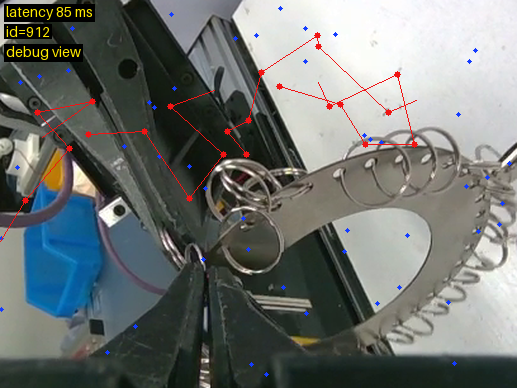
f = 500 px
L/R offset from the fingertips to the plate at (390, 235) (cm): 15.9 to the right
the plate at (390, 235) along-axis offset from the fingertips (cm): 18.9
